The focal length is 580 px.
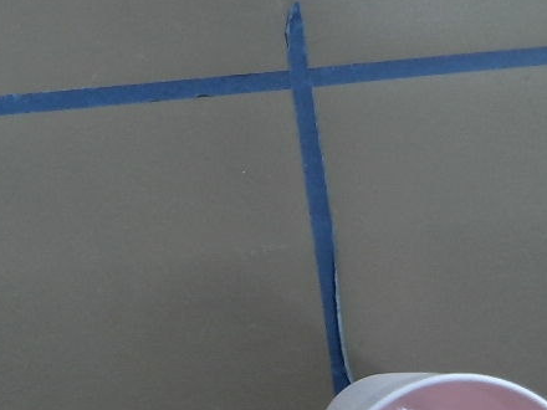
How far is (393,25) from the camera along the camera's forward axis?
0.29 metres

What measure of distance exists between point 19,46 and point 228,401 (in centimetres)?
19.6

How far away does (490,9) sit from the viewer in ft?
0.97

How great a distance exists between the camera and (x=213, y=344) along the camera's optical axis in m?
0.25

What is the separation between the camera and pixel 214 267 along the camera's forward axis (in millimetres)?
259

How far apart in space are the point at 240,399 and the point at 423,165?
0.445 feet

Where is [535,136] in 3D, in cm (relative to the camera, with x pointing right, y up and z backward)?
(12.8, 3.4, -28.0)

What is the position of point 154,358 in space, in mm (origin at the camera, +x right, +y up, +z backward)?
(-51, -66, -249)

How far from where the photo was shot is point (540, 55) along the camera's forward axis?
0.953 ft

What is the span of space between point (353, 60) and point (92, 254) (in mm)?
155

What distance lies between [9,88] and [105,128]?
0.168 ft

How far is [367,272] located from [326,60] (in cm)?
10.7

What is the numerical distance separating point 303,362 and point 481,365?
7.8 cm

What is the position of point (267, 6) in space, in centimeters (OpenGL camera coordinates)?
(-0.3, 10.0, -29.3)

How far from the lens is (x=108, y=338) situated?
251 millimetres

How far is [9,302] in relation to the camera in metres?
0.25

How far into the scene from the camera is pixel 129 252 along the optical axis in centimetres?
26.0

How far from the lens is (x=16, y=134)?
0.895 feet

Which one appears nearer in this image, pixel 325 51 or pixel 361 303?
pixel 361 303

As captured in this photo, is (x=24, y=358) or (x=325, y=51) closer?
(x=24, y=358)

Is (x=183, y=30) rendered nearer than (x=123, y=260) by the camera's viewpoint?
No
